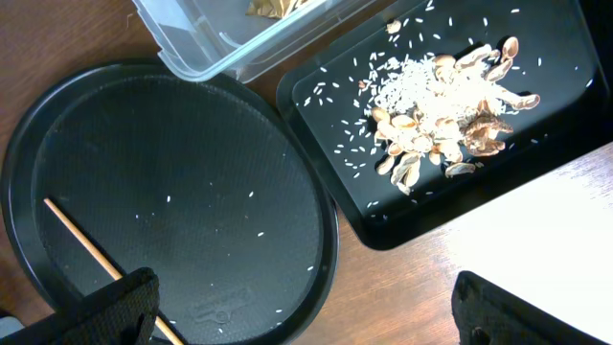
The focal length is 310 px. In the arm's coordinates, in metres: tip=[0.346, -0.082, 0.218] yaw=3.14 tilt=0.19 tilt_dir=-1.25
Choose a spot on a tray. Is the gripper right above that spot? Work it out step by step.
Tray: pixel (562, 128)
Where the gripper would land: (318, 152)
Offset right in the picture ~ 0.228 m
Offset up in the picture ~ 0.026 m
Picture right, in the arm's axes = (cos(yaw), sin(yaw)) = (cos(3.14), sin(3.14)) = (-1.000, 0.002)
Picture up, in the arm's axes = (-sin(yaw), cos(yaw)) = (-0.002, -1.000)
Move = offset right * picture right + offset up * picture up = 0.228 * (-1.000, 0.002) + 0.026 * (-0.002, -1.000) = (-0.228, -0.026) m
New position = tip + move = (0.346, -0.082) + (-0.228, -0.026) = (0.118, -0.108) m
Distance to move = sqrt((-0.228)**2 + (-0.026)**2) = 0.229 m
Lined up (within 0.02 m)? 0.229 >= 0.02, so no
